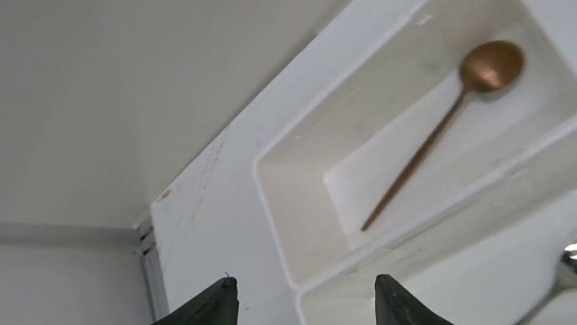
left or right for the silver fork @ <574, 274>
Answer:
Right
The copper spoon @ <431, 142> sits on which side of the fingers, left or right?
Answer:
Right
Measured only along the gripper's pointing direction, how far away from the fingertips is the copper spoon @ <431, 142>?
Answer:
23.4 centimetres
How much reach is still needed along the approach axis to get level with the silver fork @ <574, 274>?
Answer:
9.4 centimetres
